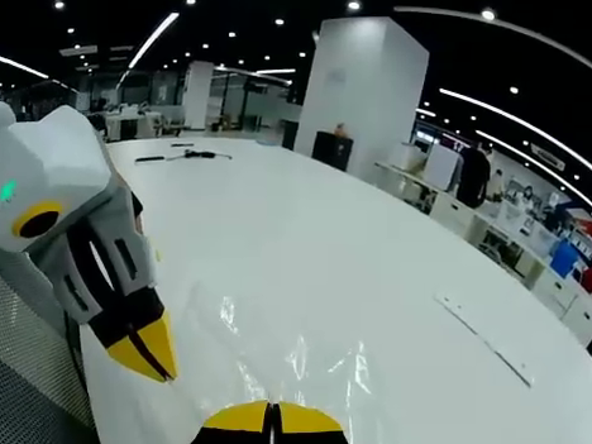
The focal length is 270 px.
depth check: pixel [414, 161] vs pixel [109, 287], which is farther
pixel [414, 161]

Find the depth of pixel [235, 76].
458.3 centimeters

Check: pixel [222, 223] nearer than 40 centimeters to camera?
no

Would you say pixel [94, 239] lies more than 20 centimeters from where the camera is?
no

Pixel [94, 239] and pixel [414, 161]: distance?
224.6 centimeters

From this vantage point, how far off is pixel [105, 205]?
12.5 centimeters

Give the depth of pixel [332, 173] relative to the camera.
105.0 centimeters

